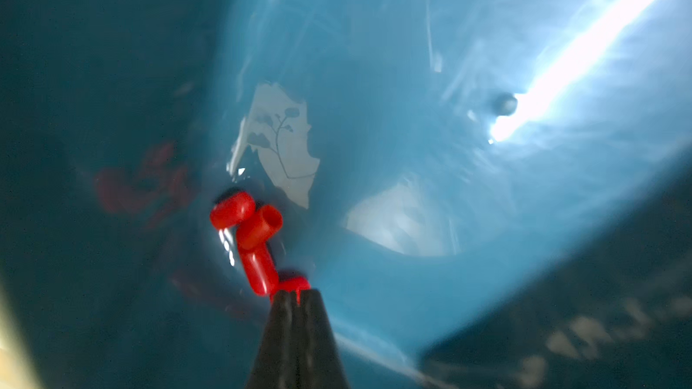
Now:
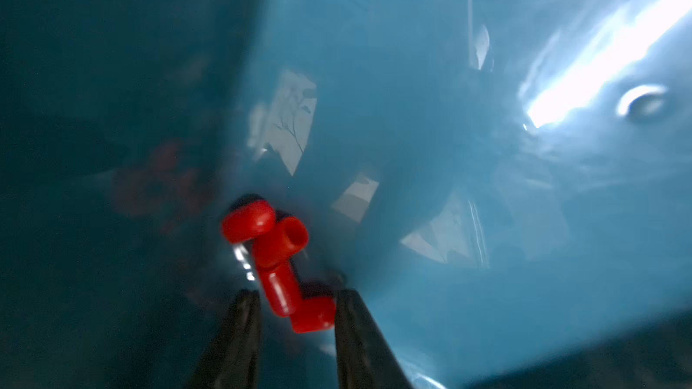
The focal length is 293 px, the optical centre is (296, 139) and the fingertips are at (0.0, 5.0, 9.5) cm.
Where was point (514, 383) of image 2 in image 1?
[460, 342]
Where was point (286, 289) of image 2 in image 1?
[264, 270]
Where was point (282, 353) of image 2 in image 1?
[252, 324]
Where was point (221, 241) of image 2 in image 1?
[208, 227]
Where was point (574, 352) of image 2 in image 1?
[499, 307]
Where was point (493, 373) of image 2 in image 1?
[441, 336]
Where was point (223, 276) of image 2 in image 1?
[209, 259]
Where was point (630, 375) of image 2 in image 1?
[545, 320]
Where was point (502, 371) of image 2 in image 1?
[447, 333]
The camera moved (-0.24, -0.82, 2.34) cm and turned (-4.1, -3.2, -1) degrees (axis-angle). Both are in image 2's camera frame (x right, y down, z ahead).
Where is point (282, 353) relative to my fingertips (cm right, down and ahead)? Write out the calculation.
Same point in image 1: (252, 324)
Lens distortion: small
Corrected for the turn = (252, 324) rotated by (4.1, 3.2, 1) degrees = (267, 294)
Disparity in y = 294 - 353 = -59 px
Pixels from centre = 294 - 139 = 155 px
Depth = (focal length * move down - pixels from centre * move ahead) / disparity = (293 * (-0.82) - 155 * 2.34) / (-59) = (-240.26 - 362.7) / (-59) = -602.96 / (-59) = 10.2 cm
Right of the camera ≈ -0.5 cm
Down from the camera ≈ 7.0 cm
Offset = (right, down, depth) - fingertips = (-0.5, 7.0, 10.2) - (0.0, 5.0, 9.5) = (-0.5, 2.0, 0.7) cm
Is that point where the fingertips would close? no
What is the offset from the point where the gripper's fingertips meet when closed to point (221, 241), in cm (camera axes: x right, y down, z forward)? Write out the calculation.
Same point in image 1: (208, 227)
Lens distortion: small
Corrected for the turn = (208, 227) rotated by (4.1, 3.2, 1) degrees = (226, 202)
Disparity in y = 202 - 241 = -39 px
Pixels from centre = 202 - 139 = 63 px
Depth = (focal length * move down - pixels from centre * move ahead) / disparity = (293 * (-0.82) - 63 * 2.34) / (-39) = (-240.26 - 147.42) / (-39) = -387.68 / (-39) = 9.9 cm
Right of the camera ≈ -2.6 cm
Down from the camera ≈ 3.2 cm
Offset = (right, down, depth) - fingertips = (-2.6, 3.2, 9.9) - (0.0, 5.0, 9.5) = (-2.6, -1.8, 0.4) cm
Is that point where the fingertips would close? maybe
